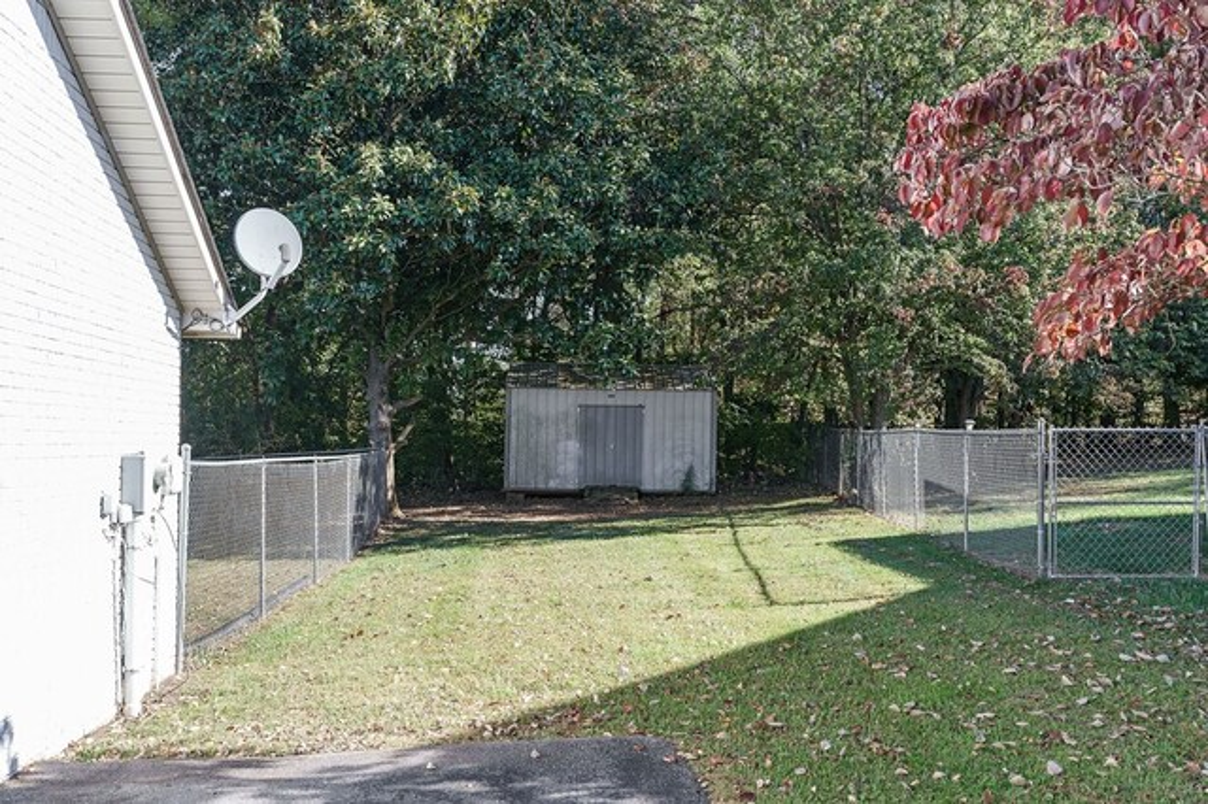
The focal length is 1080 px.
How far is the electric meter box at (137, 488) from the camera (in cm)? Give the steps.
Edges: (137, 452), (137, 515)
Physical span ≈ 37.1 cm
Span in pixels = 515 - 452 = 63 px
Distance from the camera = focal length × physical span / span in pixels = 1080 × 37.1 / 63 = 636.0 cm
